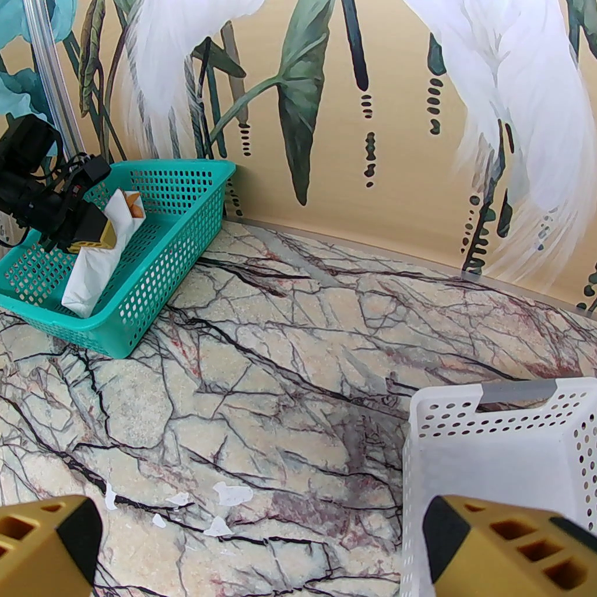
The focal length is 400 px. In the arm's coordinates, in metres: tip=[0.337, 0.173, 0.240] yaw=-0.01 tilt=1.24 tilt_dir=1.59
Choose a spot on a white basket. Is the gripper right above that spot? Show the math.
White basket: at (555, 457)
Spot straight below the gripper: (297, 566)
Gap right in the picture: about 0.265 m
Gap up in the picture: about 0.054 m
Picture right, in the arm's axes = (cos(yaw), sin(yaw)) = (cos(-0.01), sin(-0.01)) = (1.000, -0.010)
Picture up, in the arm's axes = (-sin(yaw), cos(yaw)) = (0.010, 1.000)
Move = gap right * picture right + gap up * picture up = 0.265 * (1.000, -0.010) + 0.054 * (0.010, 1.000) = (0.266, 0.051) m
Goal = tip + move = (0.337, 0.173) + (0.266, 0.051) = (0.603, 0.224) m
Distance to move = sqrt(0.266^2 + 0.051^2) = 0.271 m
Lined up (within 0.02 m)? 0.271 >= 0.02, so no
